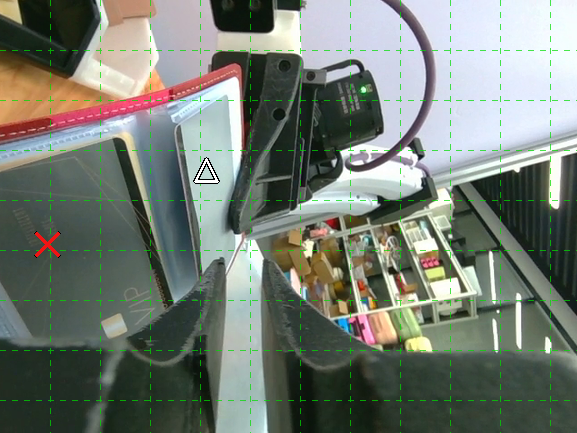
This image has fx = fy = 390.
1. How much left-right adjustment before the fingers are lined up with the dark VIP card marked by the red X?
Left by 70 mm
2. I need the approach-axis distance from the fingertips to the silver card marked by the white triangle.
~51 mm
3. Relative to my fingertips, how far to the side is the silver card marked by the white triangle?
Left by 18 mm
